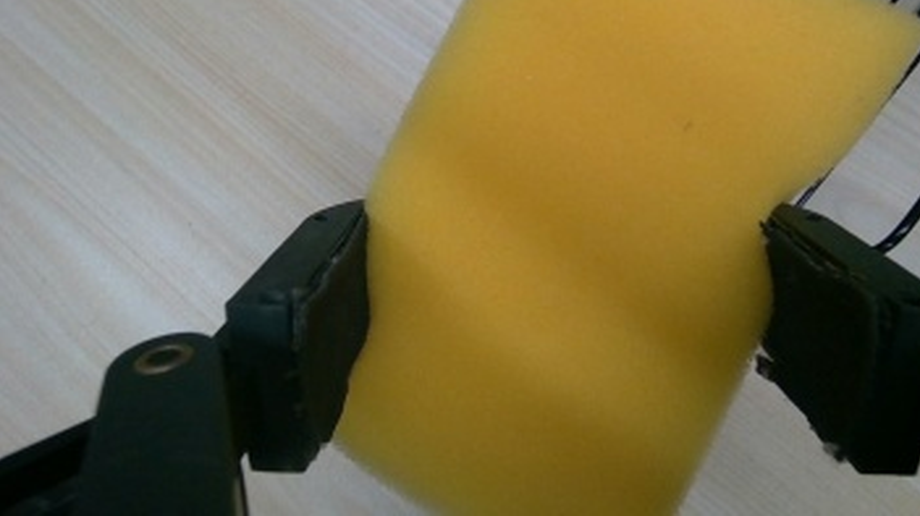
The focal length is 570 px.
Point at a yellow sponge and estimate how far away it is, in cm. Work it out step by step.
Location: (664, 72)
Edge pixels: (401, 123), (767, 312)
Apparent size = √((767 - 401)² + (312 - 123)²) = 412 px
Physical size ≈ 6.8 cm
Distance from the camera = focal length · physical size / apparent size = 570 · 6.8 / 412 = 9.4 cm
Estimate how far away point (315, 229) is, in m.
0.088
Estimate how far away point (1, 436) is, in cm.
19.5
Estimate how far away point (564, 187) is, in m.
0.090
